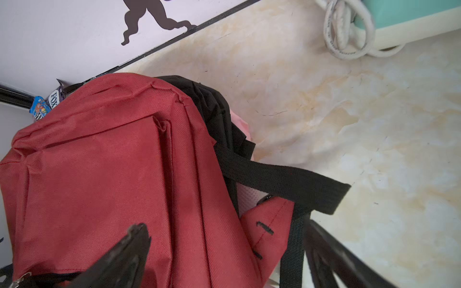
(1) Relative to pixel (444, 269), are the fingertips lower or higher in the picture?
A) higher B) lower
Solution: A) higher
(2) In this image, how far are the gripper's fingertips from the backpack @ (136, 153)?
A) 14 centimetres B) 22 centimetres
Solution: A) 14 centimetres
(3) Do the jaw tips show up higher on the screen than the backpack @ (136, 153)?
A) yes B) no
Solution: B) no
